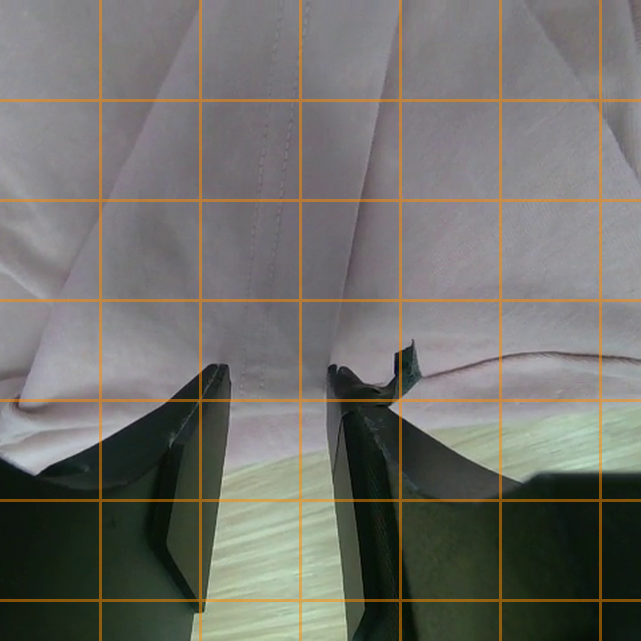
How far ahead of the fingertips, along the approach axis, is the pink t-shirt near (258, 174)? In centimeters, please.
4.1
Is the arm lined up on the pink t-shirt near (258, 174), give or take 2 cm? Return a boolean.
False
